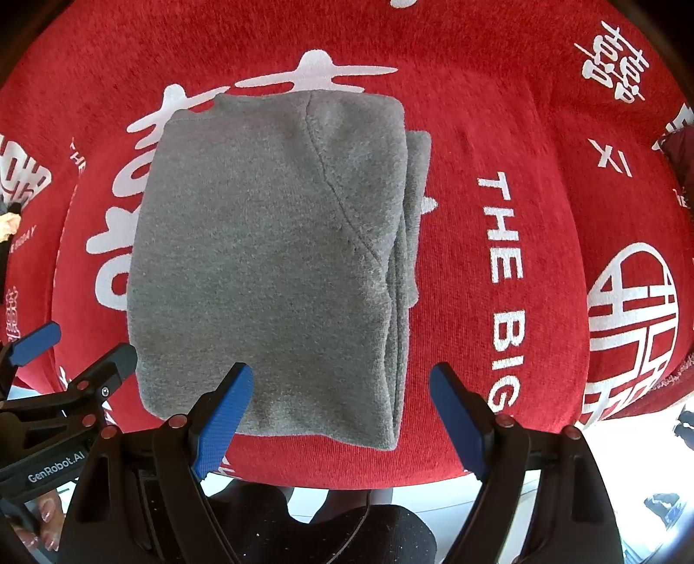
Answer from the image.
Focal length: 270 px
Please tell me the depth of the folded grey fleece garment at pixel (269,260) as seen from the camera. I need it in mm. approx. 153 mm
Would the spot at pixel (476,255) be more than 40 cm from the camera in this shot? no
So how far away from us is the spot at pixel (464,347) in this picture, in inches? approx. 7.3 in
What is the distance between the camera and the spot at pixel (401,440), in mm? approx. 191 mm
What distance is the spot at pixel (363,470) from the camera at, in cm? approx. 20.1 cm
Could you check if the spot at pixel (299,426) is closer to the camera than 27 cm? yes
